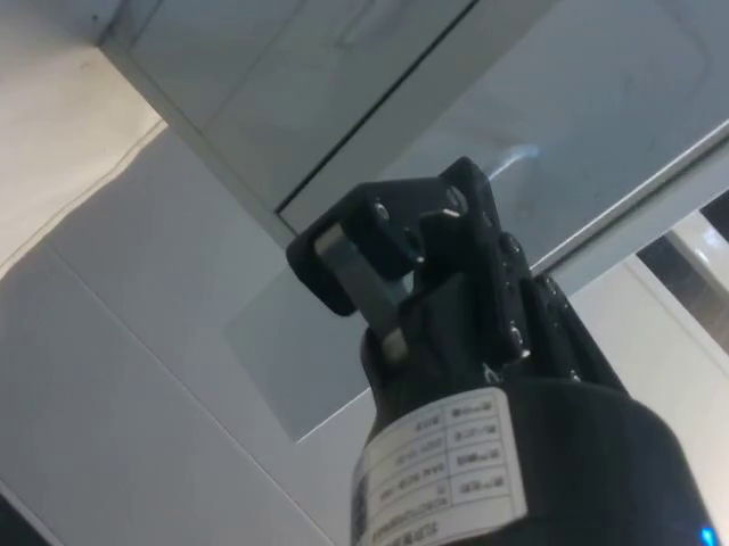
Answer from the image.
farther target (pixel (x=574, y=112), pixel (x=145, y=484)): pixel (x=145, y=484)
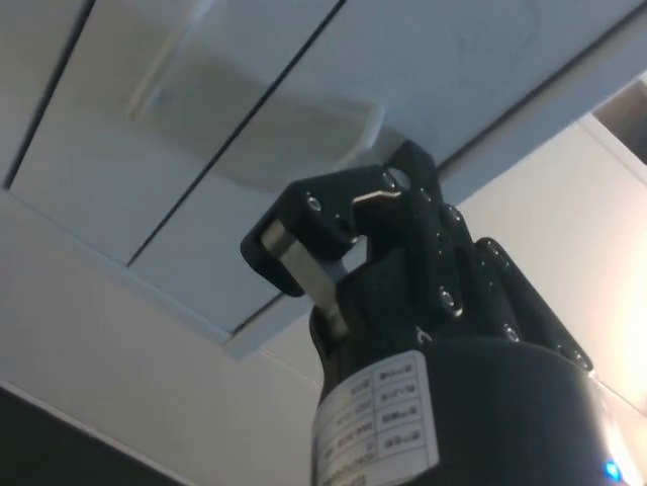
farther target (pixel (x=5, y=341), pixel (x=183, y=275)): pixel (x=5, y=341)
